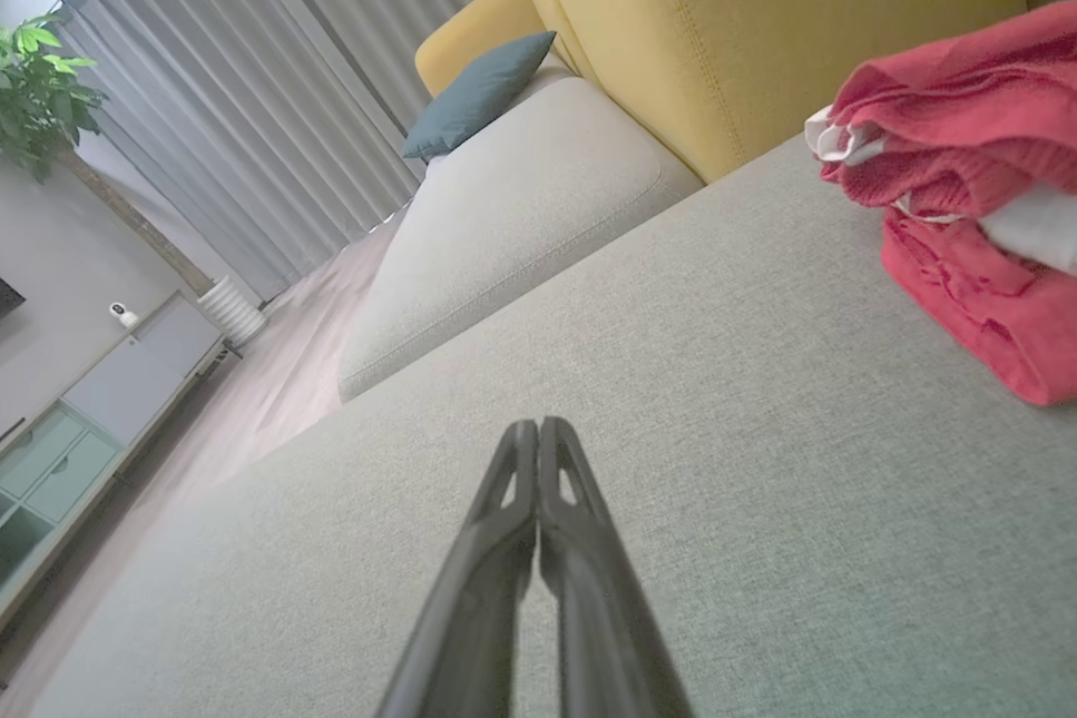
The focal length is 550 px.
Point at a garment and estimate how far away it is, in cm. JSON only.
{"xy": [1064, 344], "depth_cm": 17.0}
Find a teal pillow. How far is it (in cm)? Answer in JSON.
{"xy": [495, 77], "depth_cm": 161.2}
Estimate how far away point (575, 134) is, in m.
0.889
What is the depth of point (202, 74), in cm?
329.9
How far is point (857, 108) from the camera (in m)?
0.199
